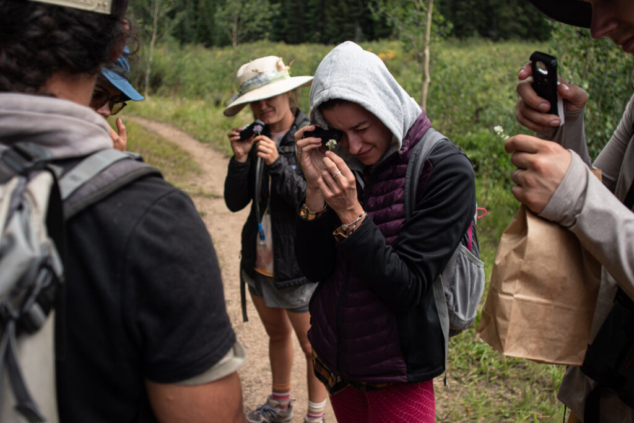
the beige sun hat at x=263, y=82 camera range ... 7.7 feet.
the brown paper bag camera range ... 4.1 feet.
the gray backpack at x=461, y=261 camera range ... 5.1 feet.
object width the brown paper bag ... 0.7 feet.
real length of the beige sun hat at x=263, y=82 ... 1.1 feet.
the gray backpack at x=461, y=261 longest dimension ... 1.5 feet.
